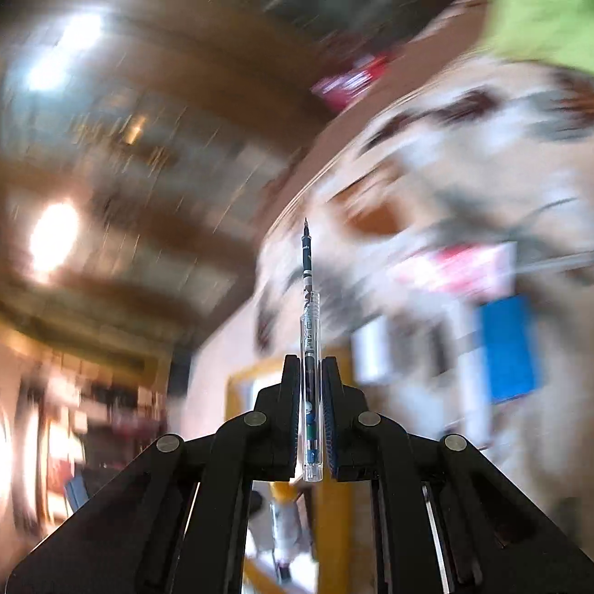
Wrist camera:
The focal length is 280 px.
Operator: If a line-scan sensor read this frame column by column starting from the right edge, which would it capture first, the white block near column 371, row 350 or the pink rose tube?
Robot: the pink rose tube
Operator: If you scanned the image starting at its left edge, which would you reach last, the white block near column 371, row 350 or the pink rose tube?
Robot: the pink rose tube
